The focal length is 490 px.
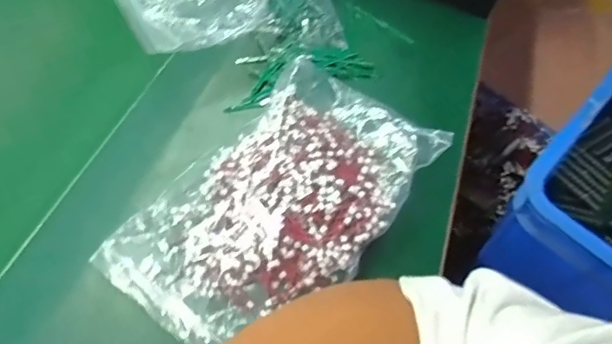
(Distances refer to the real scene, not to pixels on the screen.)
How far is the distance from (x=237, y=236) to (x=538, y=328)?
201 millimetres

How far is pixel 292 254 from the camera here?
36.8 centimetres

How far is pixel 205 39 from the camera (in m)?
0.429

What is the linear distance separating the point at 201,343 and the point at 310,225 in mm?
106

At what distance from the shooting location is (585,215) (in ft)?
2.402

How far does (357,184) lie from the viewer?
1.243ft

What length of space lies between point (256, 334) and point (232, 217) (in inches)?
4.64

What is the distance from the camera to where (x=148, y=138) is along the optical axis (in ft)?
1.702

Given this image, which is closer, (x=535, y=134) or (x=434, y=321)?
(x=434, y=321)

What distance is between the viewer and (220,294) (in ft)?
1.180

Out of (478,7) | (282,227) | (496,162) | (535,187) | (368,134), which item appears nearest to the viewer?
(282,227)

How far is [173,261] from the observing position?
0.371 m

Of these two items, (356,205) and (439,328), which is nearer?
(439,328)

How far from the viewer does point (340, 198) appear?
1.207ft

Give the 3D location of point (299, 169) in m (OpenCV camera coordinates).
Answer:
(-0.005, -0.003, 0.370)

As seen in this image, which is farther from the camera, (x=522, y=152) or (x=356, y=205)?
(x=522, y=152)

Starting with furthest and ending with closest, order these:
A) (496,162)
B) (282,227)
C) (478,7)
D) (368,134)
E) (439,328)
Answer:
(496,162) > (478,7) > (368,134) > (282,227) > (439,328)

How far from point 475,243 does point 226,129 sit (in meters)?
0.547

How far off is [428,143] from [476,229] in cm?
49.1

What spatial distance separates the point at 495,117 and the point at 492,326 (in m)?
0.710

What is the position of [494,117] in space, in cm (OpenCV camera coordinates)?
(34.0, -10.1, 89.9)

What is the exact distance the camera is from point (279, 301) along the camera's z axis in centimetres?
36.8

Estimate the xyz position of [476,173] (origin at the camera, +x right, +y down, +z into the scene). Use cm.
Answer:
(28.5, -0.1, 84.6)
